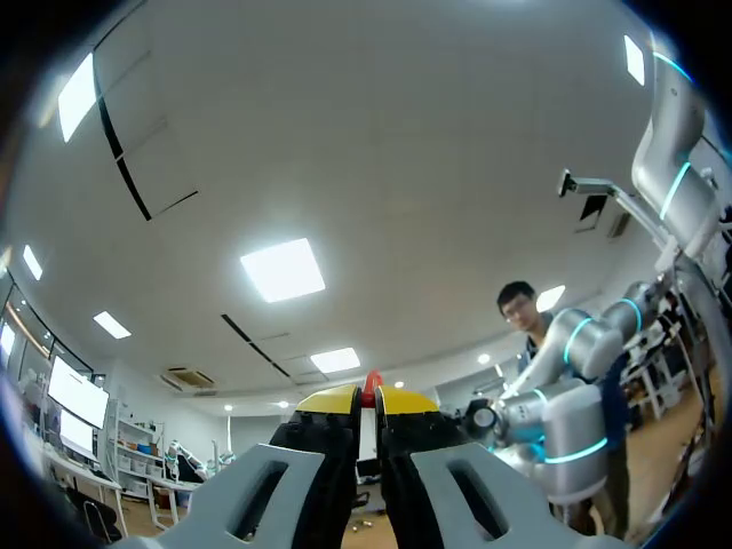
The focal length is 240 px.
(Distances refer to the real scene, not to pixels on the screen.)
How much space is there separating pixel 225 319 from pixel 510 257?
10.650ft

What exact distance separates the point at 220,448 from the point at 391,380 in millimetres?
4920

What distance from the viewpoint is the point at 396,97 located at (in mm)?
1123

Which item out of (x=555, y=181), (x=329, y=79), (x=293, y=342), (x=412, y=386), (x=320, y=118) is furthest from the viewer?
(x=412, y=386)

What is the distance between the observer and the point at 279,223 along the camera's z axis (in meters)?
1.635

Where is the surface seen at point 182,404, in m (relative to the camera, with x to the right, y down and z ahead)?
(-4.204, 2.700, 3.638)

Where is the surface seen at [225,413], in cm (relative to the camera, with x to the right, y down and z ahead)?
(-354.1, 317.5, 448.2)

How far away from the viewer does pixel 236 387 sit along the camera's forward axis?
3.527 metres

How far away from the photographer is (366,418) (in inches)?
183.53

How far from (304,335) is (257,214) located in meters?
1.620

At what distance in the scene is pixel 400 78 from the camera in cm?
102.4

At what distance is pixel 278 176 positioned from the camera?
1.373 meters

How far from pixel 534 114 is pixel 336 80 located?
4.862 ft

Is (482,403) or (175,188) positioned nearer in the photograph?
(482,403)

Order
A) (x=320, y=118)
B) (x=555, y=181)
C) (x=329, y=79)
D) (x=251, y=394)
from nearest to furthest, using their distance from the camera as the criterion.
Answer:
(x=329, y=79)
(x=320, y=118)
(x=555, y=181)
(x=251, y=394)

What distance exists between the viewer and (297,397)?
3976 mm

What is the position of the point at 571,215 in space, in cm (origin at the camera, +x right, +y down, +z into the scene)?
(243.5, -82.3, 212.2)

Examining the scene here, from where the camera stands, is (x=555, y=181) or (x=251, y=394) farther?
(x=251, y=394)

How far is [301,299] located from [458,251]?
5.168 feet

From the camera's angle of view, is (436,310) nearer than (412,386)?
Yes

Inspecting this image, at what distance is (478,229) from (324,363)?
2630 millimetres

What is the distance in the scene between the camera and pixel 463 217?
192.4 centimetres

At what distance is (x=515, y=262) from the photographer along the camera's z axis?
255.1 cm
